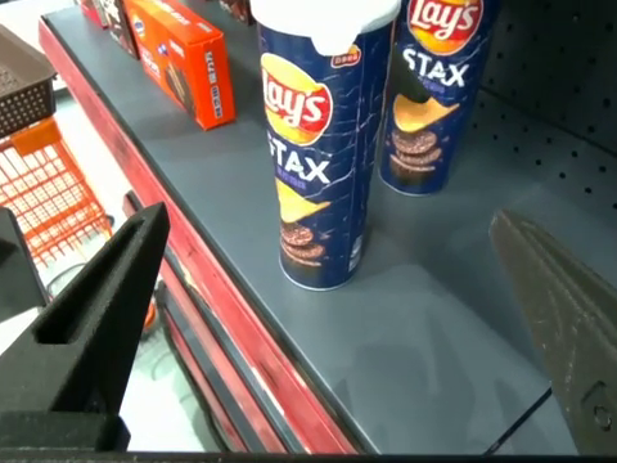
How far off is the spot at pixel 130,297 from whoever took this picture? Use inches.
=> From the lens, the spot at pixel 130,297 is about 3.8 in away.
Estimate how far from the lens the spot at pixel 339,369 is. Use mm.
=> The camera sees the spot at pixel 339,369 at a depth of 294 mm.
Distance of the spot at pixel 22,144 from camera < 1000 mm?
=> Yes.
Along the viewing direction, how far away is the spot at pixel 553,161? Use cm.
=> The spot at pixel 553,161 is at a depth of 38.0 cm.
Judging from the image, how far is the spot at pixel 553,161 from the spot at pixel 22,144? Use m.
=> The distance of the spot at pixel 553,161 from the spot at pixel 22,144 is about 0.770 m.
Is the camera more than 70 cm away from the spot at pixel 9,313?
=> No.
